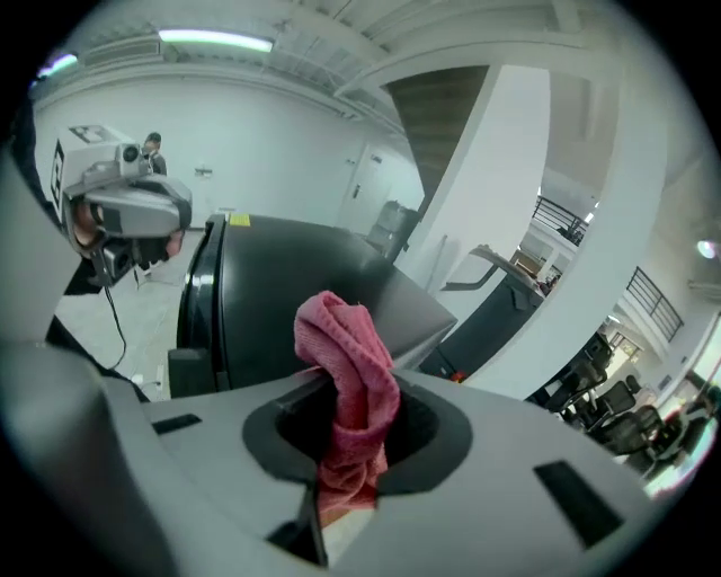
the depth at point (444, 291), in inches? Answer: 51.6 inches
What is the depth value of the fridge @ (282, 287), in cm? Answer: 20.5 centimetres
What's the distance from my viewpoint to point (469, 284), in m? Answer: 1.115 metres
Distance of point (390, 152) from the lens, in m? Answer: 3.238 metres
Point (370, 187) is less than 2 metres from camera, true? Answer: no
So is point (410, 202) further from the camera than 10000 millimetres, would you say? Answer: no
